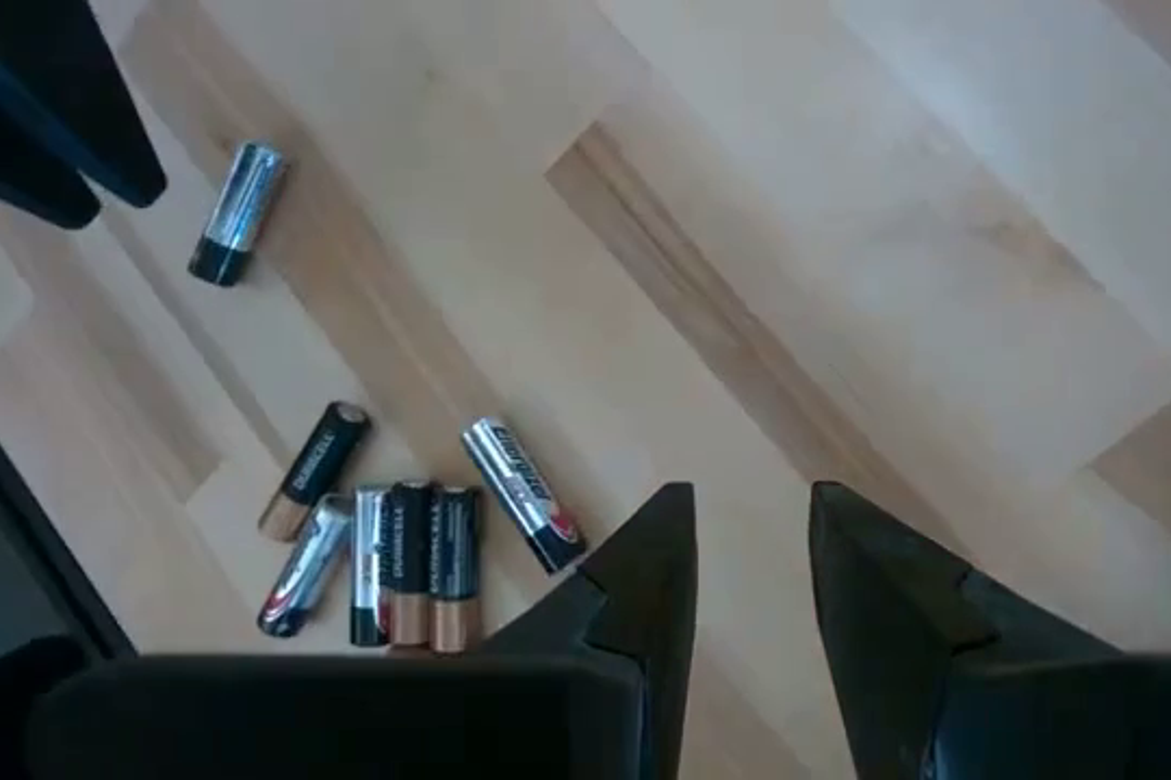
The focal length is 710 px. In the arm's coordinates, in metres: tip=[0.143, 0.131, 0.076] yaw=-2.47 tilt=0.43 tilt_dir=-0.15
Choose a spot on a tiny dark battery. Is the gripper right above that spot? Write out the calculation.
Tiny dark battery: at (341, 430)
Where the gripper would land: (815, 453)
Gap right in the picture ≈ -0.142 m
Gap up in the picture ≈ 0.003 m
Picture right, in the arm's axes = (cos(yaw), sin(yaw)) = (cos(-2.47), sin(-2.47)) = (-0.783, -0.622)
Picture up, in the arm's axes = (-sin(yaw), cos(yaw)) = (0.622, -0.783)
Move = gap right × picture right + gap up × picture up = -0.142 × (-0.783, -0.622) + 0.003 × (0.622, -0.783) = (0.113, 0.086) m
Target = tip + move = (0.143, 0.131) + (0.113, 0.086) = (0.256, 0.217) m
Distance to move = √(0.113² + 0.086²) = 0.142 m
Lined up (within 0.02 m)? 0.142 ≥ 0.02, so no
